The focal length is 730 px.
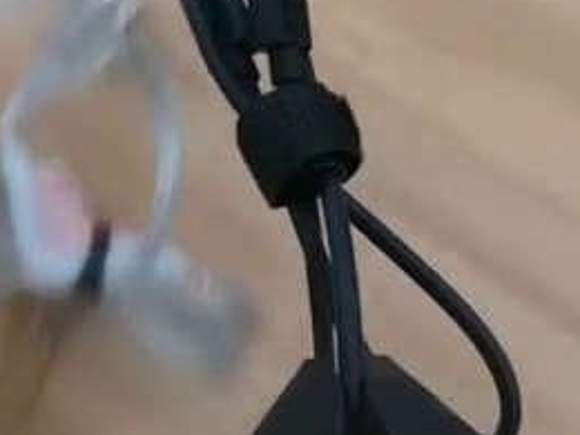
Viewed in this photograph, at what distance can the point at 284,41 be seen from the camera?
0.115 meters

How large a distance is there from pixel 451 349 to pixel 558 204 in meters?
0.058

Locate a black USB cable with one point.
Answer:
(302, 150)

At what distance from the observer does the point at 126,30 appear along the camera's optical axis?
0.253 metres

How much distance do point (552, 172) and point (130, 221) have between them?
0.140 m

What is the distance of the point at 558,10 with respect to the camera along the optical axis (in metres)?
0.246

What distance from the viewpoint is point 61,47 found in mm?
235

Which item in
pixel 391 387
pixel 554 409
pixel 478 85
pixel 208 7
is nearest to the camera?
pixel 391 387

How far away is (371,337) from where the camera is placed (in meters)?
0.232

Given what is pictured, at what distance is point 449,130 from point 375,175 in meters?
0.028

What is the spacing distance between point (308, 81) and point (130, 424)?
160 millimetres

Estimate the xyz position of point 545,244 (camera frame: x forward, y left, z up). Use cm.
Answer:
(23.2, -8.1, -0.9)

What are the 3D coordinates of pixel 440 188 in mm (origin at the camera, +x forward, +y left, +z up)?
(238, -49, 9)

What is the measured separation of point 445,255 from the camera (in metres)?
0.234

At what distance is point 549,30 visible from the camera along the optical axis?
245 millimetres

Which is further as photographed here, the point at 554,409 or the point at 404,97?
the point at 404,97

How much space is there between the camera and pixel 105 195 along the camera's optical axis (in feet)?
0.819

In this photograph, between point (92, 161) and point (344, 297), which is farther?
point (92, 161)
